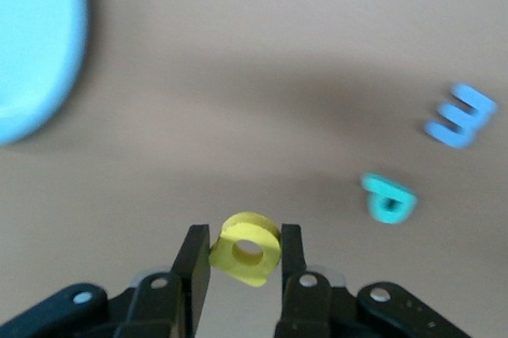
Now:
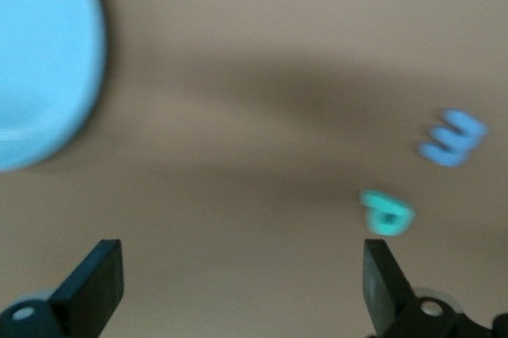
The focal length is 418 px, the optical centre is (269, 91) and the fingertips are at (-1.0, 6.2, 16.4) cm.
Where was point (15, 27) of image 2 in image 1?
out of view
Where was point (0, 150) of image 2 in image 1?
out of view
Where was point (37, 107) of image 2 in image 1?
[15, 86]
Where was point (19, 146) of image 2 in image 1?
out of view
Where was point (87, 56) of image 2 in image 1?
[67, 38]
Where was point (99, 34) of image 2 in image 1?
[81, 17]
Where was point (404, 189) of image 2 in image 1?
[407, 173]
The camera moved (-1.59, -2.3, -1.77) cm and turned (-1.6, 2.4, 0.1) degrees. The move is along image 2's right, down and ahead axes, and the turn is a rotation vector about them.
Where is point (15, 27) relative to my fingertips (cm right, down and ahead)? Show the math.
In image 1: out of view, so can't triangulate
Depth ≈ 27.9 cm
Right of the camera ≈ -17.2 cm
Down from the camera ≈ -4.3 cm
Offset = (right, down, depth) − fingertips = (-17.2, -4.3, 27.9) − (-1.0, 6.2, 16.4) = (-16.2, -10.5, 11.5) cm
Is that point where the fingertips would close? no
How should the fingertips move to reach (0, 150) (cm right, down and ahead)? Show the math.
In image 1: out of view, so can't triangulate
Depth ≈ 28.9 cm
Right of the camera ≈ -18.8 cm
Down from the camera ≈ 4.1 cm
Offset = (right, down, depth) − fingertips = (-18.8, 4.1, 28.9) − (-1.0, 6.2, 16.4) = (-17.8, -2.1, 12.5) cm
Is that point where the fingertips would close? no
